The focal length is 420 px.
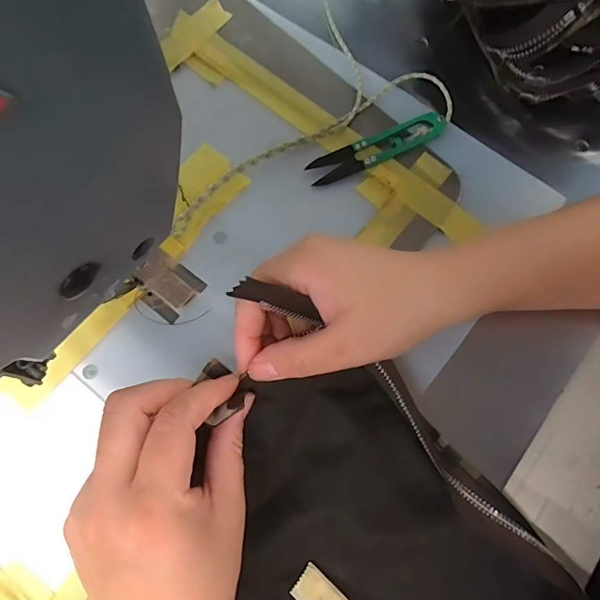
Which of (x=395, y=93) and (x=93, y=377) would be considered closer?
(x=93, y=377)

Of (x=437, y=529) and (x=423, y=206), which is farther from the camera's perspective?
(x=423, y=206)

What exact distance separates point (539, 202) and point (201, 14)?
301mm

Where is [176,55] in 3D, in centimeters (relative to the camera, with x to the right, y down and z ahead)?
(-9.5, -18.9, 32.5)

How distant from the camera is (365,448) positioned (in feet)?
0.79

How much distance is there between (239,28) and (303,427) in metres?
0.31

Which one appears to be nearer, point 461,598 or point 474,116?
point 461,598

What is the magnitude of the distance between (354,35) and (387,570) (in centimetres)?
40.8

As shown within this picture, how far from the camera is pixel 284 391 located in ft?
0.76

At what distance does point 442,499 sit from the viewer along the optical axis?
0.24m

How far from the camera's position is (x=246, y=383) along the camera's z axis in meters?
0.21

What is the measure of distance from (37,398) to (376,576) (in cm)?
22.0

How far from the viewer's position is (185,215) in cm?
28.2

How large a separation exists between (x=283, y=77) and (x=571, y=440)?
0.33 metres

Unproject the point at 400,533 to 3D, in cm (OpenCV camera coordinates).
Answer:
(5.6, 13.0, 23.5)

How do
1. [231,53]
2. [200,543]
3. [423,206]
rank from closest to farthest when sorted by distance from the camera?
[200,543]
[423,206]
[231,53]

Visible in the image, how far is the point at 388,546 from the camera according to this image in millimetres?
233

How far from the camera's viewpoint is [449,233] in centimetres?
29.3

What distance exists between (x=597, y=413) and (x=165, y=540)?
0.891 feet

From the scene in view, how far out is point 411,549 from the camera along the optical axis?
0.23 metres

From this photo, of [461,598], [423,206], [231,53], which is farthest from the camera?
[231,53]

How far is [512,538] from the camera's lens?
0.759 feet

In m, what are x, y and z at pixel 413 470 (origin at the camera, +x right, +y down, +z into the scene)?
(0.064, 0.097, 0.240)
